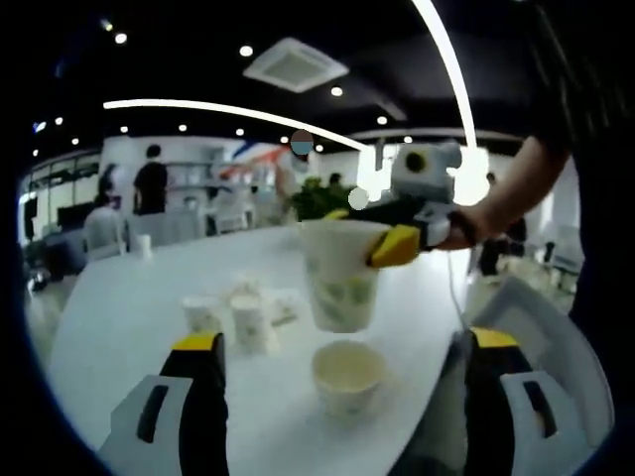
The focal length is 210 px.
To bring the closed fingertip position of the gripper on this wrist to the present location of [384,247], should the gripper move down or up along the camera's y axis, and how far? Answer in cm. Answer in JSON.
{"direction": "up", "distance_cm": 4.8}

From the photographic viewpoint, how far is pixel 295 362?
0.911 ft

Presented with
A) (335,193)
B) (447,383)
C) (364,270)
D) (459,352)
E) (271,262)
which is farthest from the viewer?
(335,193)

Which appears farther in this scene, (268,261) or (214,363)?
(268,261)

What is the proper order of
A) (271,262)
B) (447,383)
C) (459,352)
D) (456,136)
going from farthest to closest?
(456,136), (271,262), (459,352), (447,383)

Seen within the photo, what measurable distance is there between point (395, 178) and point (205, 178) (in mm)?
5242

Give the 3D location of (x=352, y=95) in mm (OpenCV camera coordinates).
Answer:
(247, -2720, 3193)

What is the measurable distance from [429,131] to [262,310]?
207.84 inches

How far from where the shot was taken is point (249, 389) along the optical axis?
21.2cm

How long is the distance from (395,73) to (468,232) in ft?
10.902

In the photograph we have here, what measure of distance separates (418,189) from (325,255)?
145mm

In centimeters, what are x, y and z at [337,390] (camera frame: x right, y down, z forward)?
(-0.1, 12.5, 14.9)

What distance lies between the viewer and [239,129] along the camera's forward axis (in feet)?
14.545

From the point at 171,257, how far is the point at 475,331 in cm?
96.4

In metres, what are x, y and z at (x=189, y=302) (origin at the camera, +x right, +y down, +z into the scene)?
(-0.232, 0.091, 0.257)

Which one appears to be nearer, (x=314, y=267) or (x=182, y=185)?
(x=314, y=267)

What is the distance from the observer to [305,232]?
14.5 centimetres

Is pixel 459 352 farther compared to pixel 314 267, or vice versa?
pixel 459 352

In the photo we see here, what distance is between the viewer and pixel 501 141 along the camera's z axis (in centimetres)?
358.4

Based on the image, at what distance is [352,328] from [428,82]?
3.685m

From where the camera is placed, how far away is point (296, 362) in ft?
0.911

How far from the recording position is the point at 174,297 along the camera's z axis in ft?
1.304

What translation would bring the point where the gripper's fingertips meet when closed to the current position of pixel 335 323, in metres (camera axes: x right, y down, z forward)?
(0.000, 0.011, 0.032)

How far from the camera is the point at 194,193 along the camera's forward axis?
3.941m

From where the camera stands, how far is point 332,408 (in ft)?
0.548

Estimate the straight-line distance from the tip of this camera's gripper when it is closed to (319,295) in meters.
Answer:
0.033

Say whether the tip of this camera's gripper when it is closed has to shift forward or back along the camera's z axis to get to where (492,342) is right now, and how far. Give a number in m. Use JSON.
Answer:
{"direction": "back", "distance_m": 0.050}
